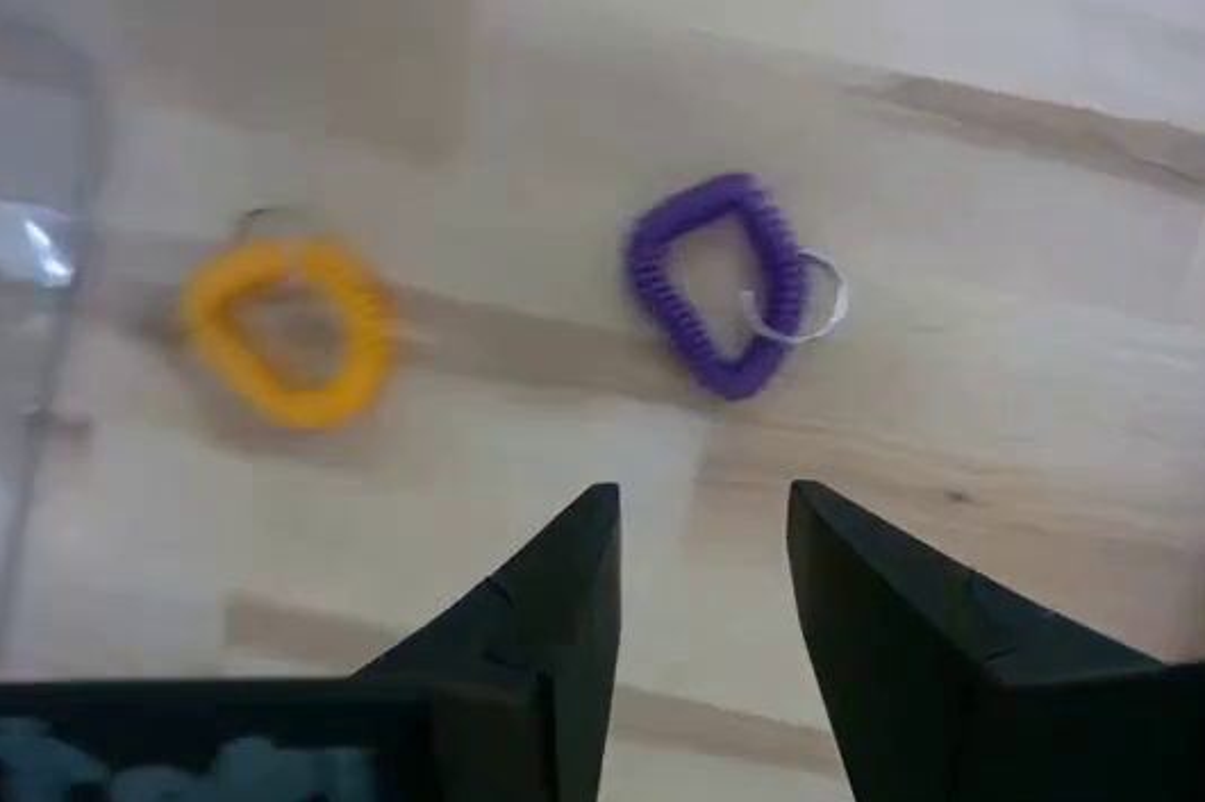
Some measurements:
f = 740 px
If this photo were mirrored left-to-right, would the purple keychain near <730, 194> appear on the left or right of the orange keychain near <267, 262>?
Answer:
left
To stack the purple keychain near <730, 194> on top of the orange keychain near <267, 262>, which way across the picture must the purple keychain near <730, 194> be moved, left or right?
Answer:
left
